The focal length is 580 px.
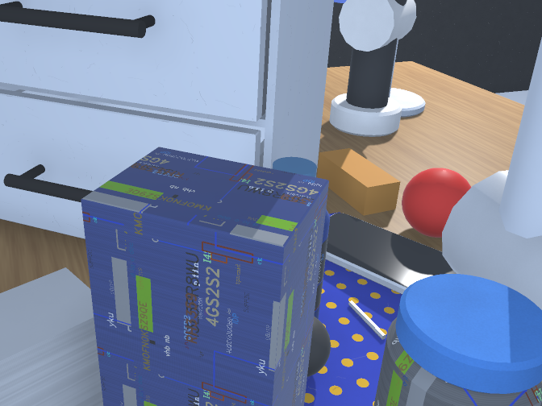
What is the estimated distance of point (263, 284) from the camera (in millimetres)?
242

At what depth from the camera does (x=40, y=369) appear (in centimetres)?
30.6

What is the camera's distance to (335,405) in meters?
0.372

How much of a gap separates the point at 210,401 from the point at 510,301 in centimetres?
14.6

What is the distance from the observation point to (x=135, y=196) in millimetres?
261

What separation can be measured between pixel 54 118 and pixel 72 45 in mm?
67

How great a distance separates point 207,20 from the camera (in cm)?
39.3

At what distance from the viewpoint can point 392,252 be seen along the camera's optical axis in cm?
52.5

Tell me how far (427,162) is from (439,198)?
0.216 m

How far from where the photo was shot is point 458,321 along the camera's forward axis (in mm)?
230

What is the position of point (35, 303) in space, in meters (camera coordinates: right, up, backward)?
(-0.135, -0.058, -0.327)

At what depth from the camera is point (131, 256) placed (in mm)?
262

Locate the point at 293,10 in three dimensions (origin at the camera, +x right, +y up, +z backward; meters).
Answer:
(0.016, 0.139, -0.418)

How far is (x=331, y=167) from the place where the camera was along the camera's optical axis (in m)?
0.643

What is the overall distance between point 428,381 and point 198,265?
0.104 meters

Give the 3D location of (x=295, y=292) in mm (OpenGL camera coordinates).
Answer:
(11, -41, -268)

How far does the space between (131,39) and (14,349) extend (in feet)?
0.762

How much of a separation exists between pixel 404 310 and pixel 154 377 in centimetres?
13.4
